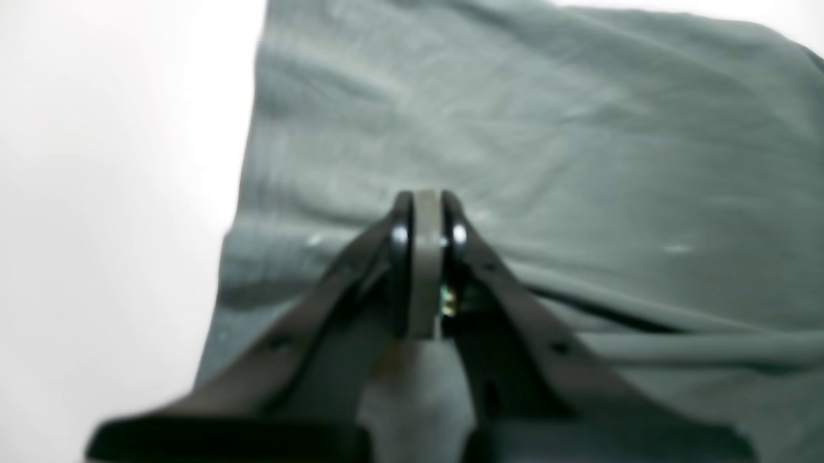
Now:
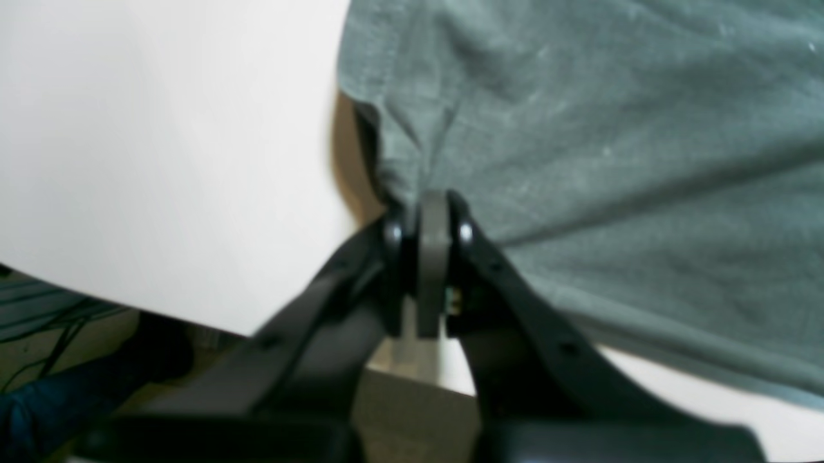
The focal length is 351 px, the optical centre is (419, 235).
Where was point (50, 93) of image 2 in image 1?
out of view
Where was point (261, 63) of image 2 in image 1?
out of view
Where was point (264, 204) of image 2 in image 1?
out of view
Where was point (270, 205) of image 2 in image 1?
out of view
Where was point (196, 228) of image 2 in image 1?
out of view
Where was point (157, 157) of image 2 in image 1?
out of view
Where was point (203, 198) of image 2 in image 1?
out of view
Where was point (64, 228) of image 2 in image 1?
out of view
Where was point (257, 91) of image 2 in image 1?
out of view
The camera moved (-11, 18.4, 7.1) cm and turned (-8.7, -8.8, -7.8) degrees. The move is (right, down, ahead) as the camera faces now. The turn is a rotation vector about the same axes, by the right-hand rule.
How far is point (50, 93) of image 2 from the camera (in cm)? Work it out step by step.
Same point in image 1: out of view, so can't triangulate
Estimated depth ≈ 13.0 cm
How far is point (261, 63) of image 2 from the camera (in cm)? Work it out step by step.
Same point in image 1: out of view, so can't triangulate
Estimated depth ≈ 12.6 cm
